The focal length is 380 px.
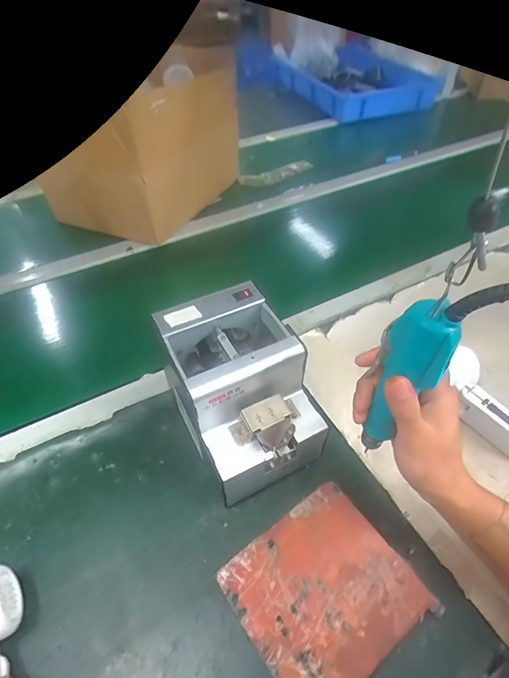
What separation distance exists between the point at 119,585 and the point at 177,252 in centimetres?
65.3

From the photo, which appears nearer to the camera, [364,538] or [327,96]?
[364,538]

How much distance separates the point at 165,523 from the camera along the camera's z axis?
0.409 metres

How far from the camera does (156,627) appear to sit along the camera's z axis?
0.352 meters

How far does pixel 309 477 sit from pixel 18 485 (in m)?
0.329

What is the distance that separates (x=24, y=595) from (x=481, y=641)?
1.390ft

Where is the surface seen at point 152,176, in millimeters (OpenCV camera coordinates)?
(-183, -292, 687)

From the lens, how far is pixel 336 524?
372 millimetres

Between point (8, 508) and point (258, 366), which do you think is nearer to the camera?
point (258, 366)

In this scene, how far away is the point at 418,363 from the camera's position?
0.291 m

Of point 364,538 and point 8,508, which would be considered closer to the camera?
point 364,538

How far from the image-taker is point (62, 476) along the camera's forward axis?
44.2 centimetres

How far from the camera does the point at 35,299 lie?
0.729m

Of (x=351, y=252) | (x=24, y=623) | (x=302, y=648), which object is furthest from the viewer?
(x=351, y=252)

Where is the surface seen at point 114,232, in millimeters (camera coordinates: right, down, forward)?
(-297, -225, 811)

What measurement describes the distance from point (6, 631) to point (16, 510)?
11.8 centimetres

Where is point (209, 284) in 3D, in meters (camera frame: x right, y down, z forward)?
(-0.117, -0.141, 0.996)

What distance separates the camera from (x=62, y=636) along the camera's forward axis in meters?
0.346

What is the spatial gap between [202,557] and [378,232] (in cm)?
94.2

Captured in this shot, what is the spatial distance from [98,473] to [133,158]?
20.14 inches

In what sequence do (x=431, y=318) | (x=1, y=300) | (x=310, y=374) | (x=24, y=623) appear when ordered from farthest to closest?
(x=1, y=300) → (x=310, y=374) → (x=24, y=623) → (x=431, y=318)

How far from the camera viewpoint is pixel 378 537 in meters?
0.363

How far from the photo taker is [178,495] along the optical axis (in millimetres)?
431
